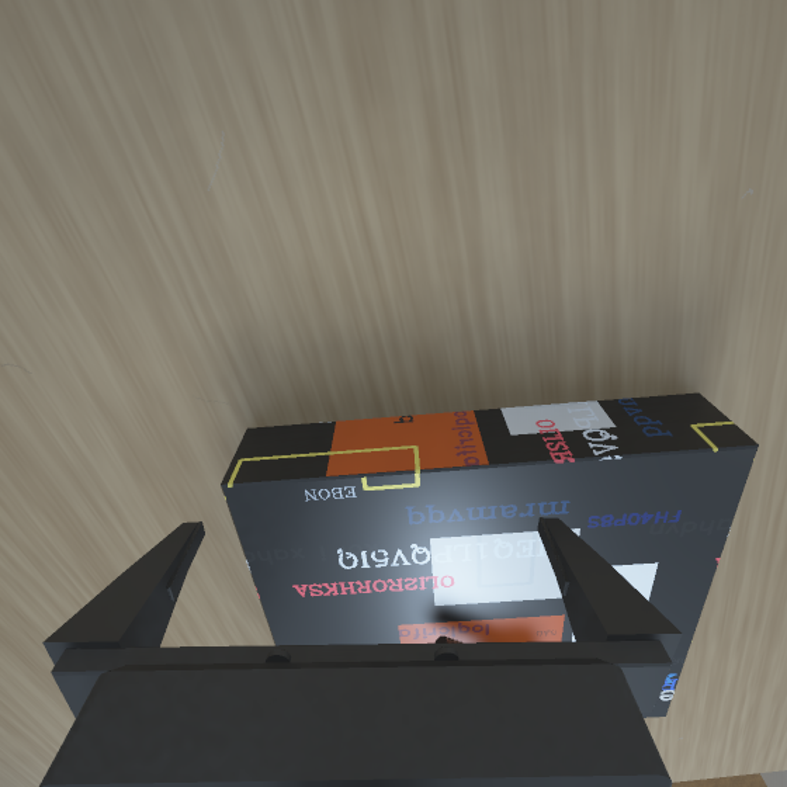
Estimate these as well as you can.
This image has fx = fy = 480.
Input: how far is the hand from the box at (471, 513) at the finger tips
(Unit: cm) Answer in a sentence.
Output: Measured from the fingertips, the box at (471, 513) is 4.1 cm away.
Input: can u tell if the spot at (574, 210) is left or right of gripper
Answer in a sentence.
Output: Compared with the jaws, the spot at (574, 210) is off to the right.
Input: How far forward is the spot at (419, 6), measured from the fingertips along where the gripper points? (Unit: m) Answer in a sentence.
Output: Looking down the gripper's axis, the fingertips are behind the spot at (419, 6) by 0.051 m.
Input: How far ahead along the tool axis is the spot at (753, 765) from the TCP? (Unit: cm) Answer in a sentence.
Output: The remaining forward travel before the fingers are even with the spot at (753, 765) is 6.3 cm.
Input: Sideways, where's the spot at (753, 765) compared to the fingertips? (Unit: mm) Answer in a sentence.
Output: The TCP must translate sideways to align with the spot at (753, 765), by 258 mm to the right.
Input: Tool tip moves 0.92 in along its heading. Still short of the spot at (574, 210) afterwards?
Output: yes
